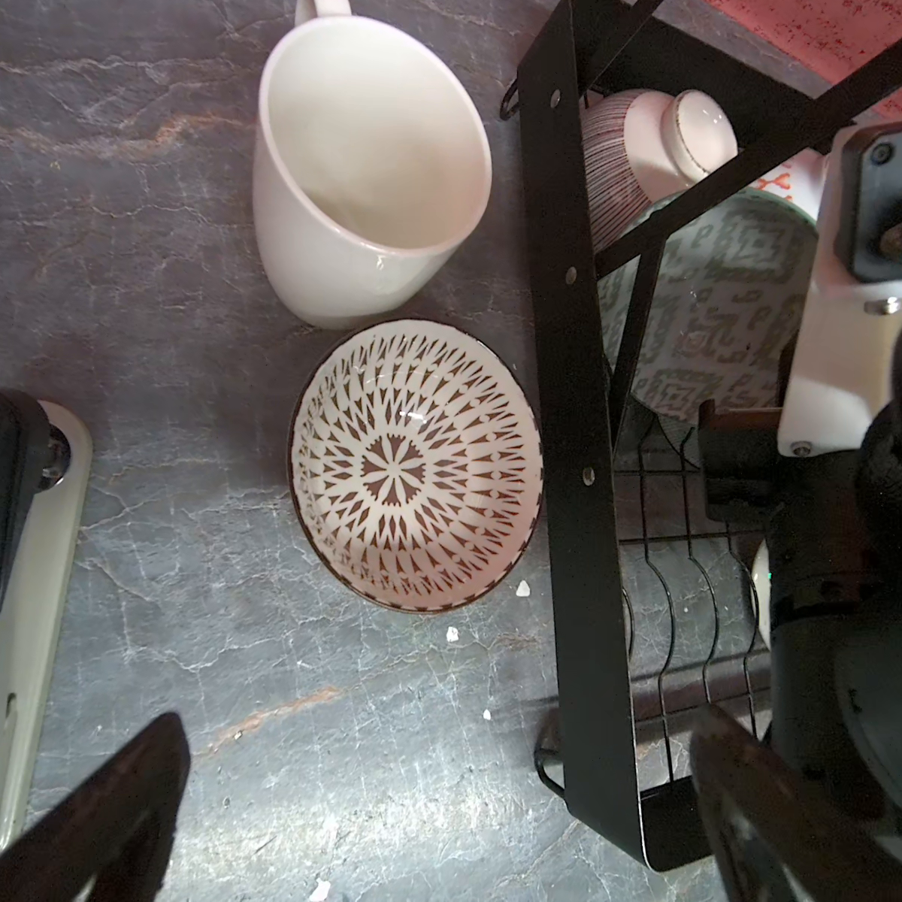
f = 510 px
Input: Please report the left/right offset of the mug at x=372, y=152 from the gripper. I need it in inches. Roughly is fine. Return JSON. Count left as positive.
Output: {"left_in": 1}
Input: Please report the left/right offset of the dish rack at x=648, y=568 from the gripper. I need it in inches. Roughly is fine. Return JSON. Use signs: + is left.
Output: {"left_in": -5}
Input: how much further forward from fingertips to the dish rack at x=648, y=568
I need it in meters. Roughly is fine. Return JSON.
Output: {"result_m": 0.19}
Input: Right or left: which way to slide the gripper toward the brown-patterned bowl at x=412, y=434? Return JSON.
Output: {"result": "left"}
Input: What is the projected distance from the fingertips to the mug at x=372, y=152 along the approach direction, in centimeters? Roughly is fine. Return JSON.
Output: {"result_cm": 19}
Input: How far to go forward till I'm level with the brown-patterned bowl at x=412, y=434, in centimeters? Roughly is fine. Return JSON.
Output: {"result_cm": 17}
